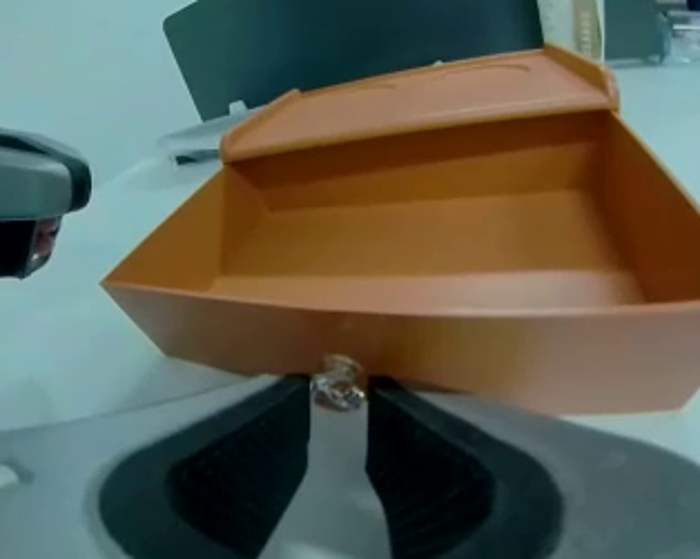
Is the spot at pixel column 190, row 275 in excess of 4 in from the lens?
yes
How far apart are the spot at pixel column 360, row 506 and the spot at pixel column 384, row 261 in real space, point to point?
About 4.9 in apart.
How much distance separates the camera from the spot at pixel column 360, row 506?
The spot at pixel column 360, row 506 sits about 4.6 in away.
Estimate how far from the lens the spot at pixel column 562, row 228 is.
Maybe 6.8 in.
